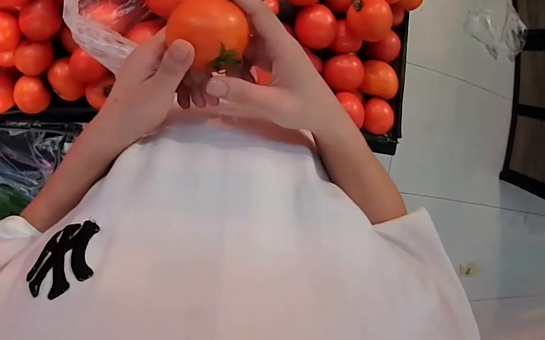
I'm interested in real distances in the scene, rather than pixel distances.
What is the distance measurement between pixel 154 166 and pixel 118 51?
14.1cm

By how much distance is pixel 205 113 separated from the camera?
1.170ft

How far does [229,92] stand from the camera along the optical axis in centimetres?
28.2

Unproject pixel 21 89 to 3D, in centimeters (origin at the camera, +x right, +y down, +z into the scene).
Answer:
(-35.4, -12.8, 42.6)

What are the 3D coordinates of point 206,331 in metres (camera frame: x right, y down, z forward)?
(-0.034, 0.090, 0.185)

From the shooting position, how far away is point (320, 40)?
49.7 cm

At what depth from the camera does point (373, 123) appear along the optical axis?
1.942 feet

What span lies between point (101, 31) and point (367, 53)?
1.428 feet

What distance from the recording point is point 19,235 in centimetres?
29.4

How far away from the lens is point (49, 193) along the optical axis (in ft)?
1.05

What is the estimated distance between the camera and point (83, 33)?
32.9 centimetres

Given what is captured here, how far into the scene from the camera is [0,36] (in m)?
0.37

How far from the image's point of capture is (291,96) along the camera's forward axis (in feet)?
0.94

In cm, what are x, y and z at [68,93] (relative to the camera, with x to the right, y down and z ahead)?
(-29.4, -12.1, 46.6)

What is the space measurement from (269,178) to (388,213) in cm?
19.1
